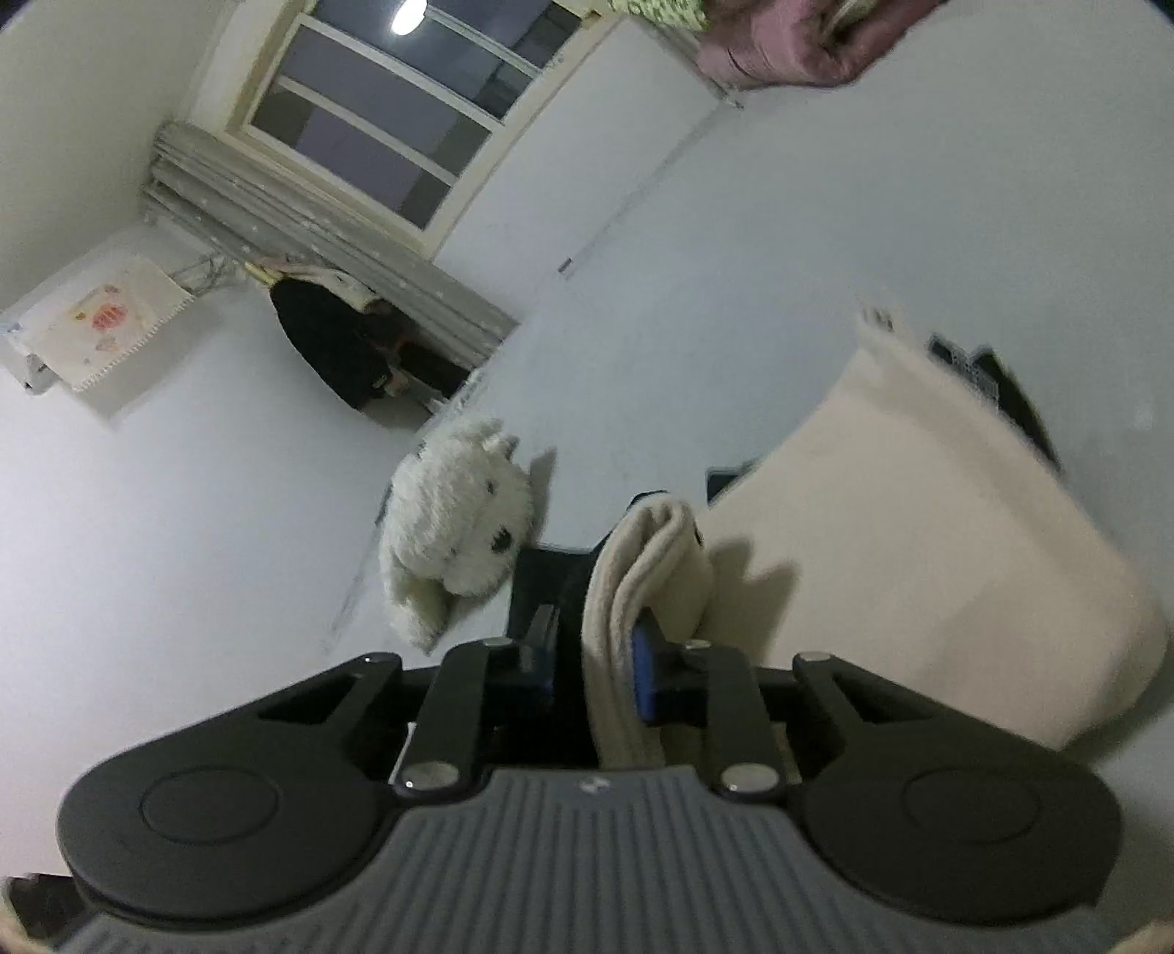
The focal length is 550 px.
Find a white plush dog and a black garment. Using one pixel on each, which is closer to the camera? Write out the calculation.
White plush dog: at (458, 514), depth ≈ 47.0 cm
Black garment: at (320, 323), depth ≈ 223.4 cm
Comparison: 47.0 < 223.4
Closer: white plush dog
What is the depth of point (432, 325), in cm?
244.7
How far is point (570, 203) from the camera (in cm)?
217.2
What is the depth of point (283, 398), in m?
2.223
